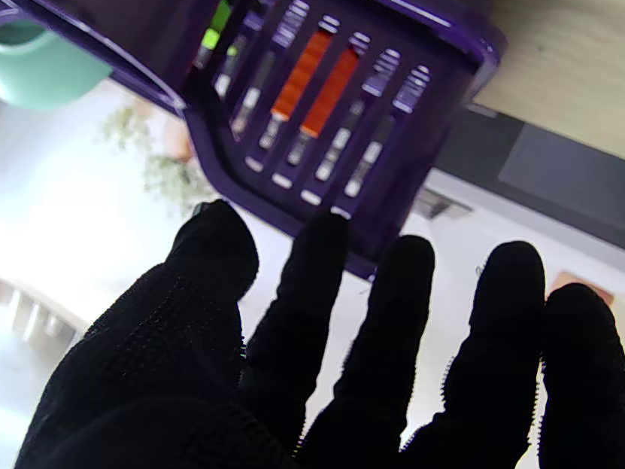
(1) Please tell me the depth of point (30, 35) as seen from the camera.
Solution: about 0.277 m
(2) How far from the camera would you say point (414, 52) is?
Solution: about 0.236 m
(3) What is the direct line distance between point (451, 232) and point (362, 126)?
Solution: about 0.446 m
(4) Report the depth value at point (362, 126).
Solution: about 0.241 m
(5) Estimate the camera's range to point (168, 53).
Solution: about 0.209 m
